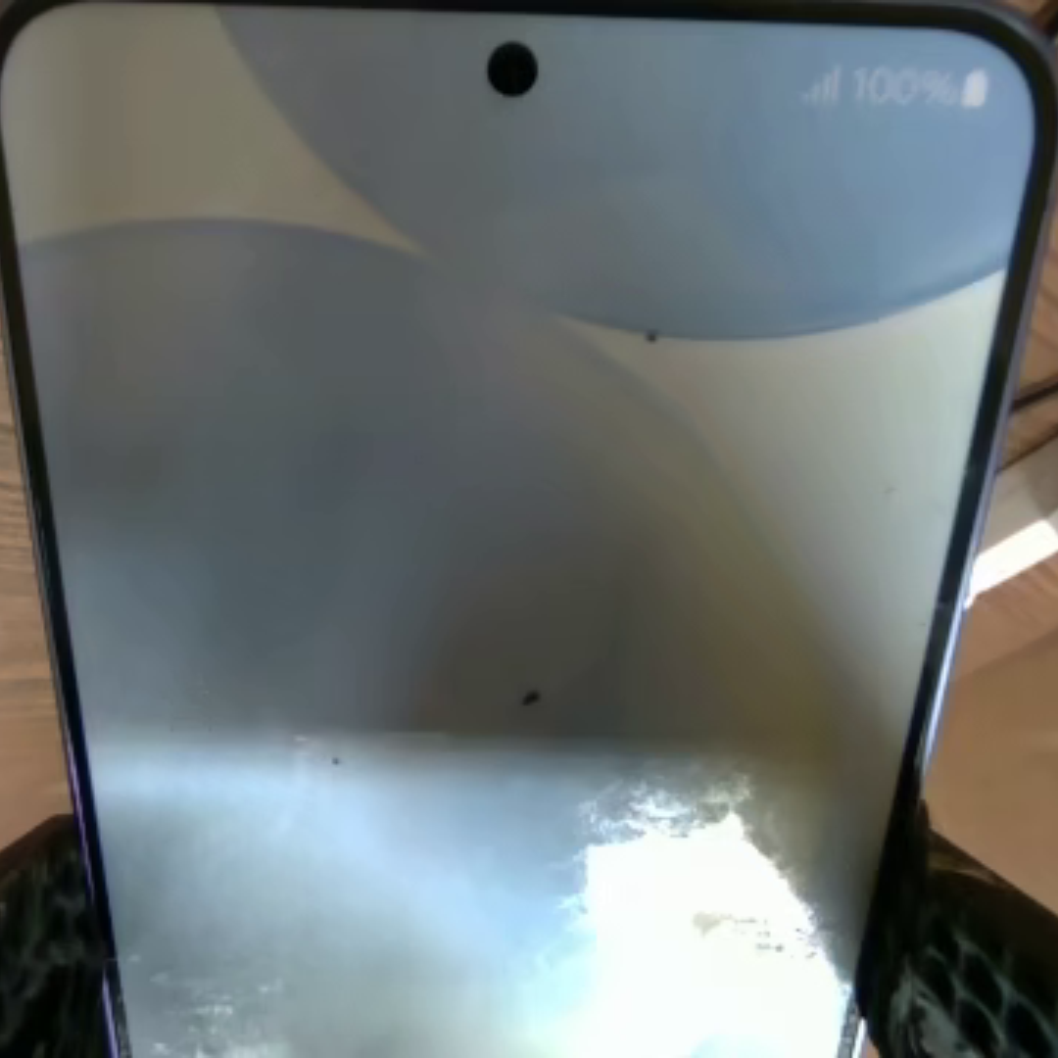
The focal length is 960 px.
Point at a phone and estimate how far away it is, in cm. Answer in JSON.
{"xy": [518, 292], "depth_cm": 6.9}
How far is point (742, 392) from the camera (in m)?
0.071
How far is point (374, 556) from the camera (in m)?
0.076
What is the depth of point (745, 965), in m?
0.088
